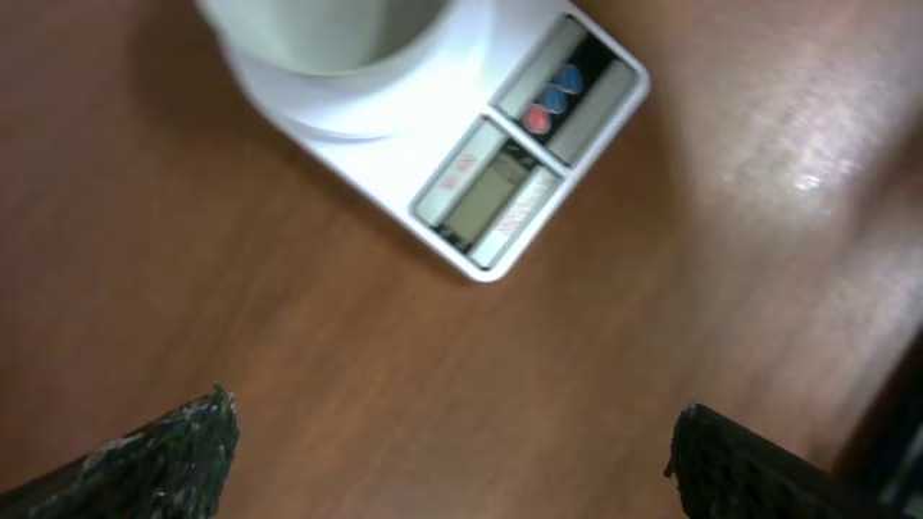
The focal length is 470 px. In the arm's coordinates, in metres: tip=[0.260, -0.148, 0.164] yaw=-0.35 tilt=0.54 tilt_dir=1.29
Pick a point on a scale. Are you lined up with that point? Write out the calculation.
Scale: pixel (466, 139)
Going straight down, the gripper lands at: (472, 344)
Gap right in the image ≈ -0.003 m
Gap up in the image ≈ 0.112 m
Image right, in the arm's axes = (cos(yaw), sin(yaw)) = (cos(-0.35), sin(-0.35)) = (0.939, -0.343)
Image up, in the arm's axes = (-sin(yaw), cos(yaw)) = (0.343, 0.939)
Move = gap right · image right + gap up · image up = -0.003 · (0.939, -0.343) + 0.112 · (0.343, 0.939) = (0.036, 0.106) m
Target = tip + move = (0.260, -0.148) + (0.036, 0.106) = (0.296, -0.042) m
Distance to move = √(0.036² + 0.106²) = 0.112 m
Lined up (within 0.02 m)? 0.112 ≥ 0.02, so no
